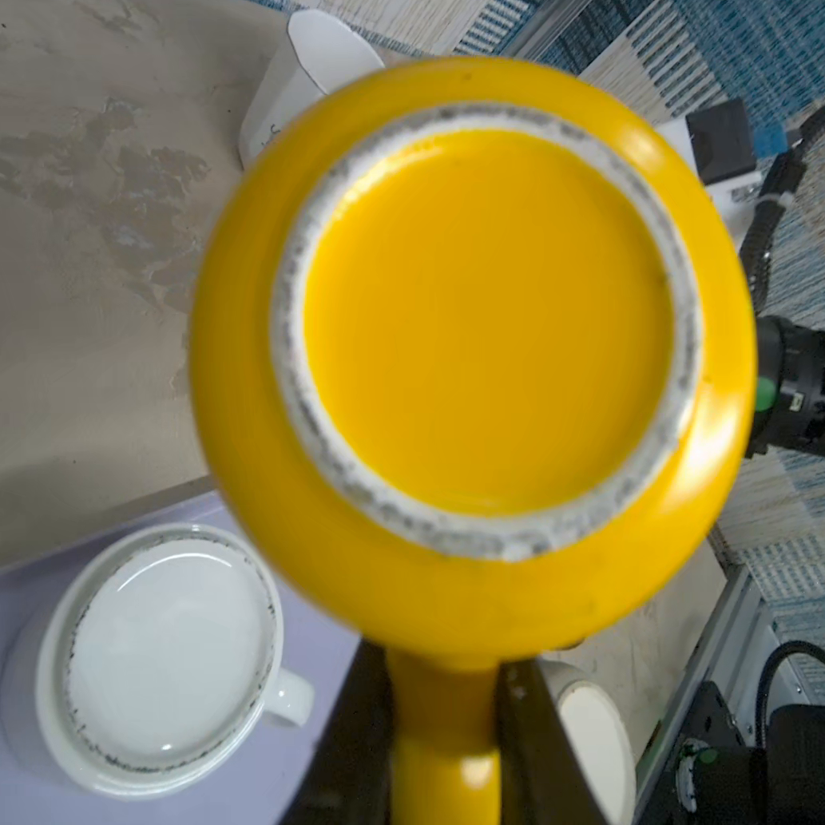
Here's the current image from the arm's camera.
**Question:** Whats the length of the white mug at pixel 142,680
**Answer:** 115 millimetres

**Question:** distance the white mug at pixel 142,680 and the yellow mug at pixel 477,237
**Answer:** 203 millimetres

**Question:** How much distance separates the camera from the yellow mug at pixel 477,237?
**Answer:** 59 millimetres

